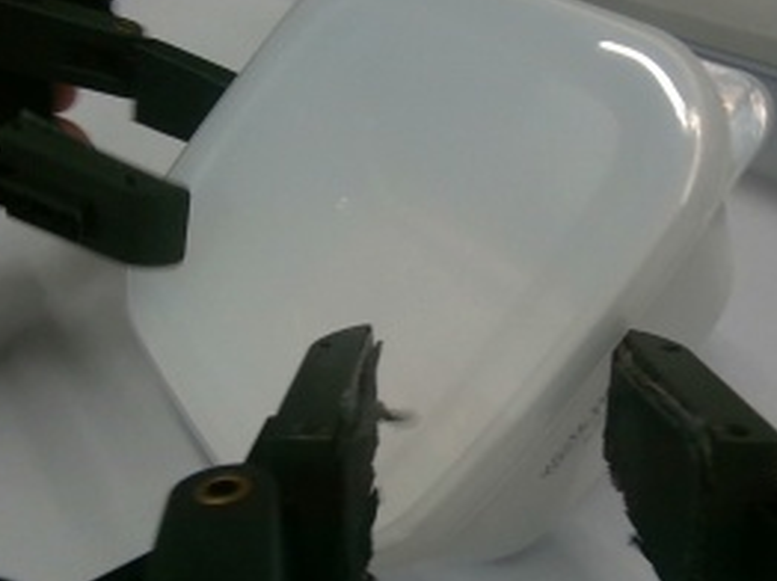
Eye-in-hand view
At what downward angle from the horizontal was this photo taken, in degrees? roughly 49 deg
